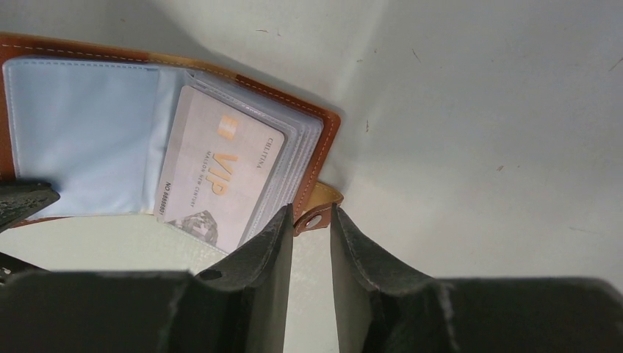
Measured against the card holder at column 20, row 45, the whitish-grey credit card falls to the right in the image.
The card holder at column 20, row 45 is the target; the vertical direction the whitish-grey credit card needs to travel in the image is up.
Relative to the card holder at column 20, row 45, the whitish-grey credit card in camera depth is farther.
